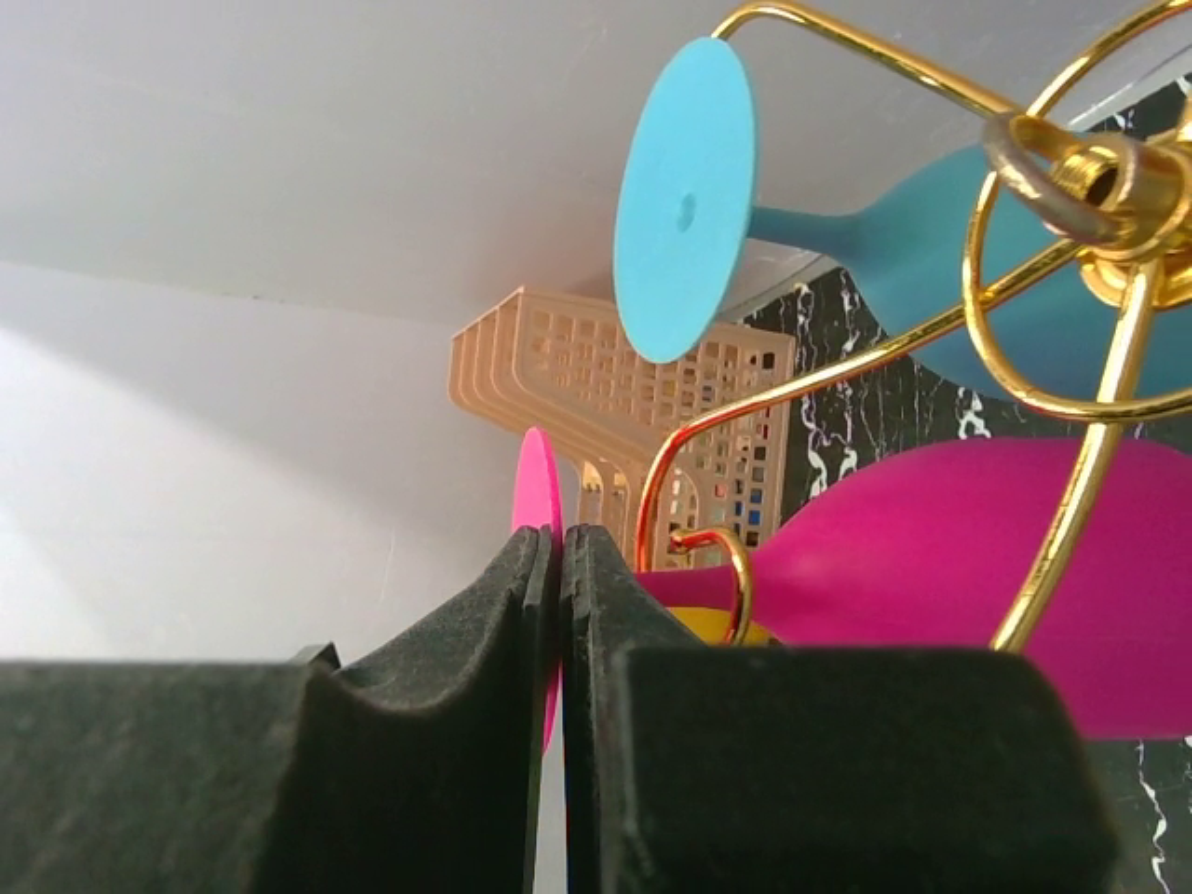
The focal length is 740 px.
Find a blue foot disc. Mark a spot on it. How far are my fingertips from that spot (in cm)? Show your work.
Where the fingertips would meet: pixel (557, 536), depth ≈ 14.9 cm
Blue foot disc: pixel (680, 196), depth ≈ 18.3 cm
Ahead = object depth - fingertip depth = 18.3 - 14.9 = 3.4 cm
Right of the fingertips ≈ 2.9 cm
Down from the fingertips ≈ -8.1 cm
Straight-line distance = √(ahead² + right² + down²) = √(3.4² + 2.9² + (-8.1)²) = 9.3 cm
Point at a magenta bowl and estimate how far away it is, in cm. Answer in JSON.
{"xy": [932, 576], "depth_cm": 16.4}
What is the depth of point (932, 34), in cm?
42.5
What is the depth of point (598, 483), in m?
0.946
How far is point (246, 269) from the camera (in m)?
0.824
